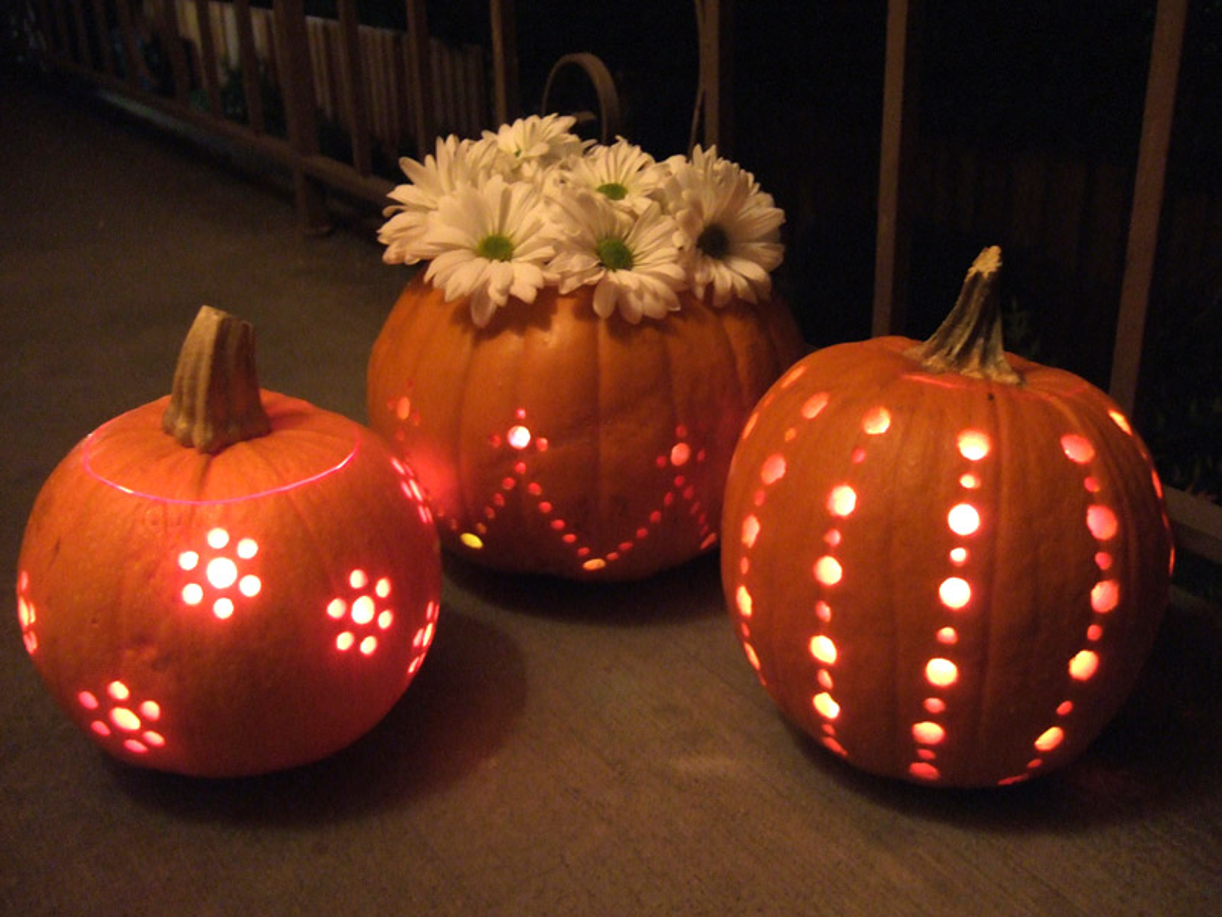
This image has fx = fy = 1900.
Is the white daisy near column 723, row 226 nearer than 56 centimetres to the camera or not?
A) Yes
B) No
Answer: B)
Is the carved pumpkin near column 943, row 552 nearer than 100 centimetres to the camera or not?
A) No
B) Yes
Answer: B)
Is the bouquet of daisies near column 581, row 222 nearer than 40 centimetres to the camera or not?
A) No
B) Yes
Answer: A)
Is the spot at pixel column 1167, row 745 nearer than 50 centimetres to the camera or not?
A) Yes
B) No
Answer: B)
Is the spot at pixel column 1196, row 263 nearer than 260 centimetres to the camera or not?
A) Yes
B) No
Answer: A)
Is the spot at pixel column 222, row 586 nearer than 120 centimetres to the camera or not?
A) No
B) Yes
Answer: B)
